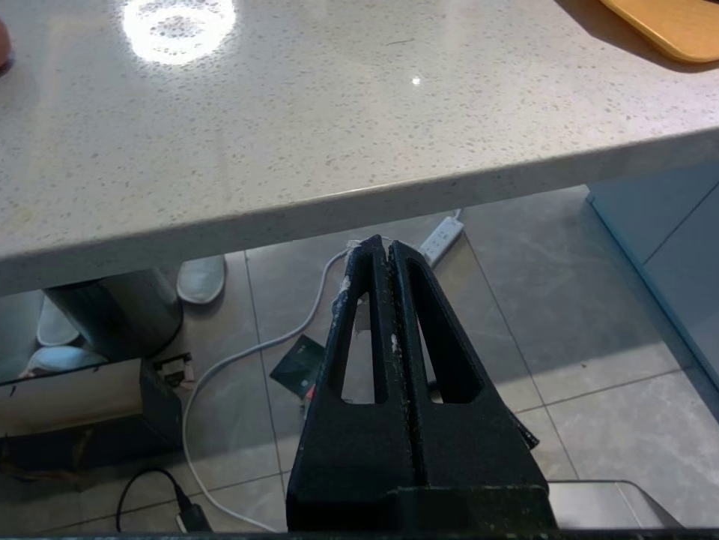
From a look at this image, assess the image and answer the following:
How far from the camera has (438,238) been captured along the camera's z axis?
1.336 metres

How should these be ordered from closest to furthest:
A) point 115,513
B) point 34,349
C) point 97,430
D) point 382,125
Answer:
1. point 382,125
2. point 97,430
3. point 115,513
4. point 34,349

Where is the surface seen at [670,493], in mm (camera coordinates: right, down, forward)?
(659, 472, 1021)

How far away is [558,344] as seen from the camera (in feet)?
3.950

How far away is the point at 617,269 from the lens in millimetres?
1335

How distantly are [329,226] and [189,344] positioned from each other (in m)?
0.949

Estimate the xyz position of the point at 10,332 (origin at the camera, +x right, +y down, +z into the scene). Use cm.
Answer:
(-77.4, 13.9, 103.4)

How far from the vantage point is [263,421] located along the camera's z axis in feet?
3.521

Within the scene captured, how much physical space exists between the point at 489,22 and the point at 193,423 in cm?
98.3

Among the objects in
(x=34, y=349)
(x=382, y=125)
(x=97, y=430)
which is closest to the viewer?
(x=382, y=125)

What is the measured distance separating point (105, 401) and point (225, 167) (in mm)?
698

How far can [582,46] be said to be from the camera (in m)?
0.415

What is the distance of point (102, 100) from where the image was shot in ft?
1.163

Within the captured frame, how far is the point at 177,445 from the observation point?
1.006m

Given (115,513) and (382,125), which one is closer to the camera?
(382,125)

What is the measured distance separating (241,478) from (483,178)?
2.965 ft

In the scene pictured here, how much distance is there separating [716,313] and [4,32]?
1.267 m

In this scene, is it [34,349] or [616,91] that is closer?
[616,91]

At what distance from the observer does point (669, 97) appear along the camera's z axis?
15.10 inches

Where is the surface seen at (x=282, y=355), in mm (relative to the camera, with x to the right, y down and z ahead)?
(-183, 208, 1161)

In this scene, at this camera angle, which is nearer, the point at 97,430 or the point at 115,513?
the point at 97,430

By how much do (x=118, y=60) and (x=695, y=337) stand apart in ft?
4.092

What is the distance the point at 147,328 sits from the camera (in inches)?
42.96
